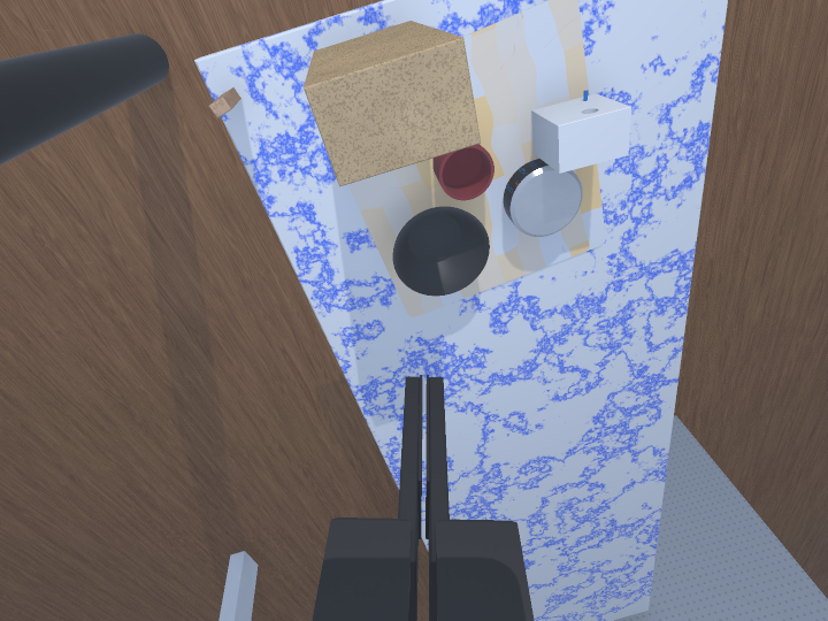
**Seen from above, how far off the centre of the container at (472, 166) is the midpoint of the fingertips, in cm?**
12.9

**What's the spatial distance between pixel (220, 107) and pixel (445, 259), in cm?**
29.2

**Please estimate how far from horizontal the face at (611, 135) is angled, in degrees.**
0

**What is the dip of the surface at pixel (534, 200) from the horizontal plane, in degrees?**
0

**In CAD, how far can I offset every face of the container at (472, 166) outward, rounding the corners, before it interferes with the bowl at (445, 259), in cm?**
0.8

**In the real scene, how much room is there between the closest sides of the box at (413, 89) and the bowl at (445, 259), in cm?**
10.6

